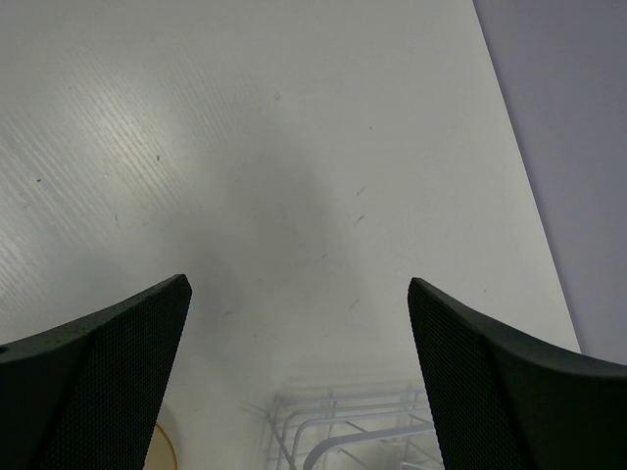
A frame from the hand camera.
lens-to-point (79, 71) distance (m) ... 0.262
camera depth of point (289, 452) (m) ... 0.376
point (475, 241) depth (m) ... 0.476
